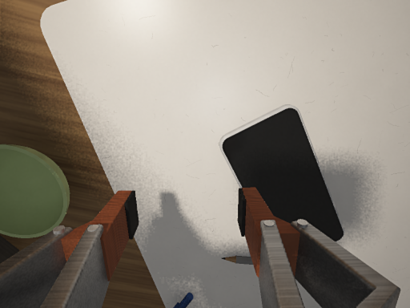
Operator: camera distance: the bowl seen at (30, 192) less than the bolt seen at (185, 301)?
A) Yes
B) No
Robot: A
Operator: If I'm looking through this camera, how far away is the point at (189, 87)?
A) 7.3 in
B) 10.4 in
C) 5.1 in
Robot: A
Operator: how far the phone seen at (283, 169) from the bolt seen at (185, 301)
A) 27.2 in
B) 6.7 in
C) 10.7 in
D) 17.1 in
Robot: B
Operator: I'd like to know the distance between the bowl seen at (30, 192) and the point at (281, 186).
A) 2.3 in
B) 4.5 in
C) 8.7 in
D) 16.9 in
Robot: C
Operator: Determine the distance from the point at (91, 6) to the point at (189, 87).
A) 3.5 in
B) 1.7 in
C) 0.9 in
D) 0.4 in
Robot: A
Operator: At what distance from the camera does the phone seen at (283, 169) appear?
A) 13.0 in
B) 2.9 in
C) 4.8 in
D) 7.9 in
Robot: D
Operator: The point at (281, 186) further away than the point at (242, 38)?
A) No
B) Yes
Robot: B
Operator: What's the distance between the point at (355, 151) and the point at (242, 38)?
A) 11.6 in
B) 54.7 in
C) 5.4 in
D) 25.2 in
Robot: C
